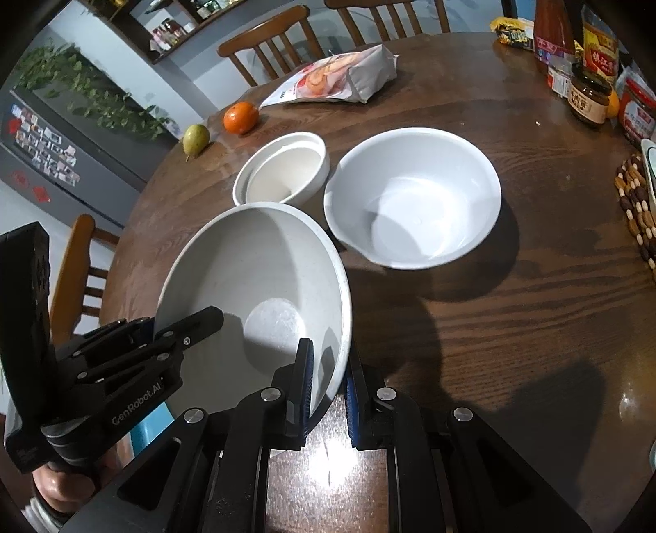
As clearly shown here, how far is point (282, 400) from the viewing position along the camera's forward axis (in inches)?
2.97

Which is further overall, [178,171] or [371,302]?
[178,171]

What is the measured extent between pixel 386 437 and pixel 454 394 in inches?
3.81

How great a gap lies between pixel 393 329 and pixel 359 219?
0.281 ft

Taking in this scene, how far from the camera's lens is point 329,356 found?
0.127 meters

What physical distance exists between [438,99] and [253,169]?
0.770ft

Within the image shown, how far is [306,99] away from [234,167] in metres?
0.146

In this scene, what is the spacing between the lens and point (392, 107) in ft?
0.811

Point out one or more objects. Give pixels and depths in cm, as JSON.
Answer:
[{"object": "white bowl", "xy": [414, 205], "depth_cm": 18.5}, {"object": "wide grey shallow bowl", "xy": [263, 287], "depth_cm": 17.1}]

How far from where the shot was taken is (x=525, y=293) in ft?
0.438

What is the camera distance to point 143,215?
44.8cm

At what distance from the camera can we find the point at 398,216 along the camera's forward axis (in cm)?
18.8

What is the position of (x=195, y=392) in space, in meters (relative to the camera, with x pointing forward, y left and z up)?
(0.140, 0.086, -0.074)

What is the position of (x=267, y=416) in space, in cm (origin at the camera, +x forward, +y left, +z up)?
(6.9, 1.8, -4.2)

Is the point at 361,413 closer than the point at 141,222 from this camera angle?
Yes

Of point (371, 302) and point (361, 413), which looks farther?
point (371, 302)

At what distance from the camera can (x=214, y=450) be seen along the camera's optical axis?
6.2cm

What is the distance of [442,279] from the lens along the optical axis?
0.536ft
